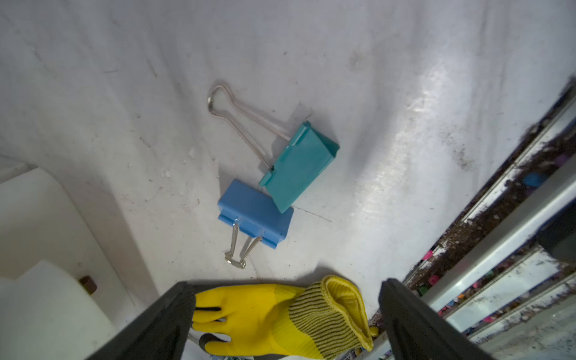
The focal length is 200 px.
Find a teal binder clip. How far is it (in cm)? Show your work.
Pixel: (310, 150)
Edges: (212, 89), (312, 181)
Size in the image = √((312 - 212)² + (181 - 89)²) = 136 px
Actual size ≈ 8.0 cm
Distance = focal length · actual size / size in the image = 200 · 8.0 / 136 = 11.8 cm
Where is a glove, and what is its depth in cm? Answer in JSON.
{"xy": [280, 319], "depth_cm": 19.6}
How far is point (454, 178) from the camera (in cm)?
11.5
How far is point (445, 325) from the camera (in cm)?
6.5
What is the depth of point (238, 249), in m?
0.196
